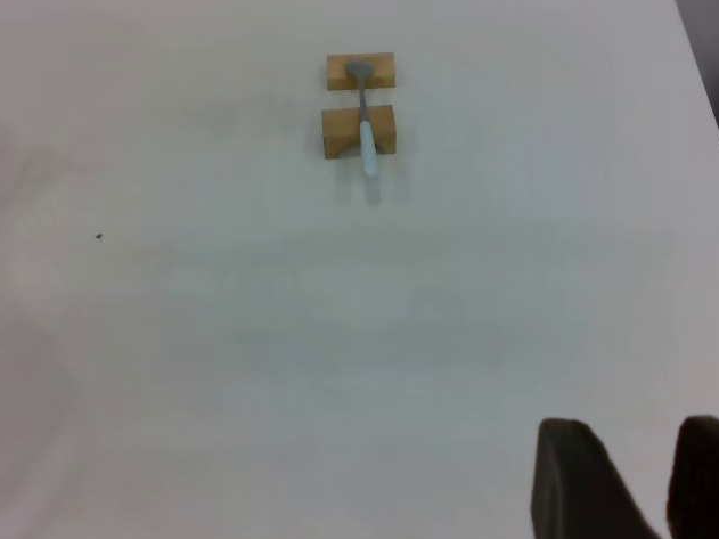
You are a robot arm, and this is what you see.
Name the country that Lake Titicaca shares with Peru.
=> Lake Titicaca is shared between Peru and Bolivia.
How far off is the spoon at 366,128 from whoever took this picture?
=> 553 mm.
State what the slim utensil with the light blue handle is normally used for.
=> Scooping or stirring food
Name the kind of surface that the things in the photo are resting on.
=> A smooth, pale, slightly reflective surface
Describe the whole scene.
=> A pale, slightly reflective surface fills most of the view, with two brown blocks near the top and a slim utensil, dark at one end and light blue at the other, lying across them. A small dark speck sits on the left side. Two dark gripper fingers show at the bottom right.
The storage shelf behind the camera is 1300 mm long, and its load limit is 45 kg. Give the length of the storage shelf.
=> 1300 mm
